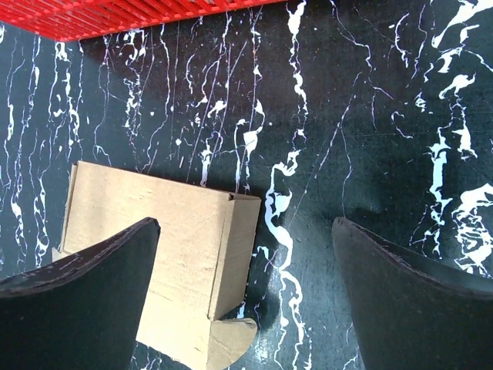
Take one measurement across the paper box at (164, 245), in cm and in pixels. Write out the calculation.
Actual size ~ 13.4 cm
Edge pixels: (144, 343), (177, 183)
Apparent size = sqrt((177 - 144)**2 + (343 - 183)**2) = 163 px
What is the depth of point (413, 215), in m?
0.21
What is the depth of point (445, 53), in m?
0.21
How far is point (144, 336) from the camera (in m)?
0.24
